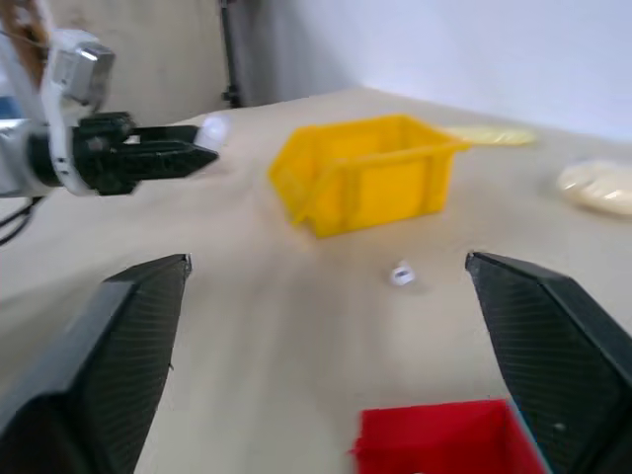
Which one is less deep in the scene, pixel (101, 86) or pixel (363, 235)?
pixel (101, 86)
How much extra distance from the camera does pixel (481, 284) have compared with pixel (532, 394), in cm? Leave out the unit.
2.2
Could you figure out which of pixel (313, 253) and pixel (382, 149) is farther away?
pixel (382, 149)
